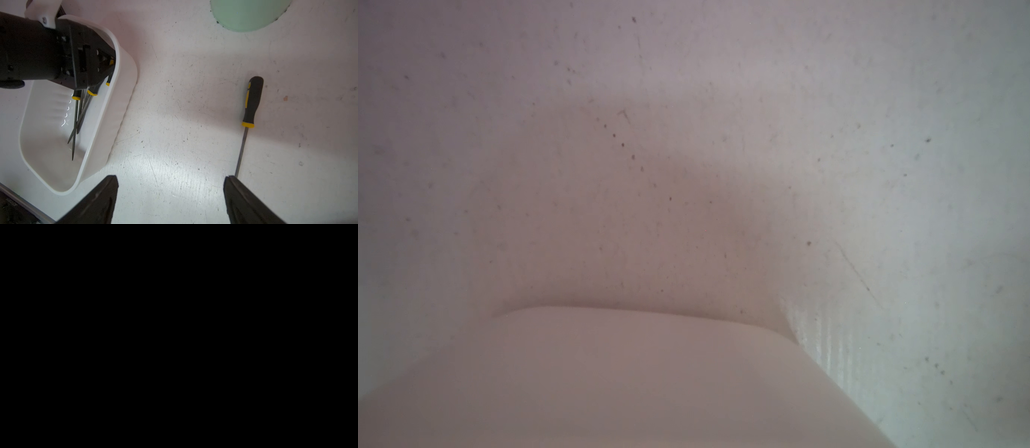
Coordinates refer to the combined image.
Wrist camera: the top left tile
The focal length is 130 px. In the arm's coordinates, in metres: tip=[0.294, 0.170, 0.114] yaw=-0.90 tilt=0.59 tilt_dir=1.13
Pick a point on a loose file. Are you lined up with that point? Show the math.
Loose file: pixel (252, 101)
Spot straight below the gripper: (193, 151)
Offset right in the picture ≈ 0.077 m
Offset up in the picture ≈ 0.069 m
Picture right, in the arm's axes = (cos(yaw), sin(yaw)) = (cos(-0.90), sin(-0.90)) = (0.622, -0.783)
Picture up, in the arm's axes = (-sin(yaw), cos(yaw)) = (0.783, 0.622)
Move = offset right × picture right + offset up × picture up = 0.077 × (0.622, -0.783) + 0.069 × (0.783, 0.622) = (0.102, -0.017) m
Goal = tip + move = (0.294, 0.170) + (0.102, -0.017) = (0.396, 0.153) m
Distance to move = √(0.102² + (-0.017)²) = 0.103 m
Lined up (within 0.02 m)? 0.103 ≥ 0.02, so no
